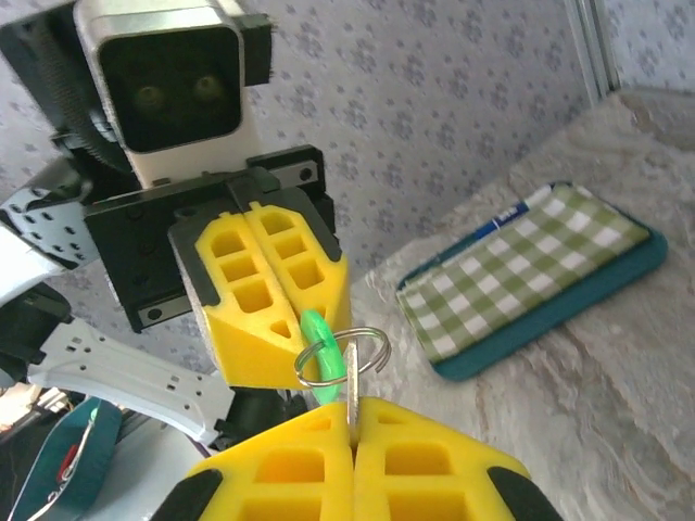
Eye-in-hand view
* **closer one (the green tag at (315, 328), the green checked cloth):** the green tag
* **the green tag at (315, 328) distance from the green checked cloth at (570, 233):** 53.9 centimetres
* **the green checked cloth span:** 29.6 centimetres
